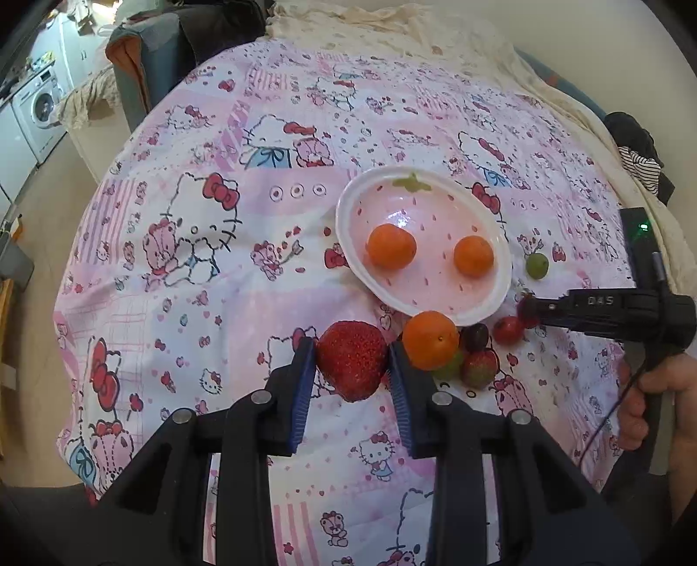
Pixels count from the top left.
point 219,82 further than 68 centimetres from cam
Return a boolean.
false

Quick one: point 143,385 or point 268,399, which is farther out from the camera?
point 143,385

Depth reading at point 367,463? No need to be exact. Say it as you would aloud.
fifteen centimetres

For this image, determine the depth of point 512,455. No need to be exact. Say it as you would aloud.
five centimetres

